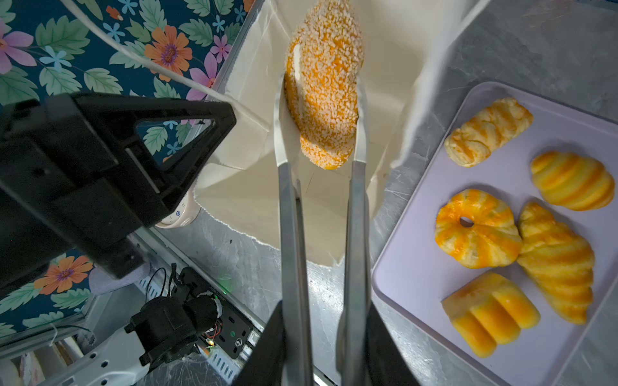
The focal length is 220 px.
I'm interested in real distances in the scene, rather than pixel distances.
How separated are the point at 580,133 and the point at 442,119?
18.8 centimetres

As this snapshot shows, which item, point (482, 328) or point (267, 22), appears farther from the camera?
point (482, 328)

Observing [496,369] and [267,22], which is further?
[496,369]

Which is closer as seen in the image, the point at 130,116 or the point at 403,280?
the point at 130,116

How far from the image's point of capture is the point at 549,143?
33.0 centimetres

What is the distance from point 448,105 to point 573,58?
0.19m

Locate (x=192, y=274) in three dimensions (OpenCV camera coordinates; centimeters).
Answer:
(-28.2, 17.8, 46.5)

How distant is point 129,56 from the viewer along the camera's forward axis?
0.40 metres

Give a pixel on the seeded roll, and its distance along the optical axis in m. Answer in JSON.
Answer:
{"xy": [326, 83], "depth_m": 0.138}

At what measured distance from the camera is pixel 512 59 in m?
0.36

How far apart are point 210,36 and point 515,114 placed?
0.64 meters

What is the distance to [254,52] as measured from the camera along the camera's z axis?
16.1 centimetres

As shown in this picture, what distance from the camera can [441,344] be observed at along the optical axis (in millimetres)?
342

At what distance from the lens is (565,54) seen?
338 mm

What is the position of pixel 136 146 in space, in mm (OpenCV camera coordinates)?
(-97, -19, 112)

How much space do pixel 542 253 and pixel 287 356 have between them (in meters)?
0.37

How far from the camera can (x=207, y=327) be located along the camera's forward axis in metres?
0.40

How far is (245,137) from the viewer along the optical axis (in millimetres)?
183
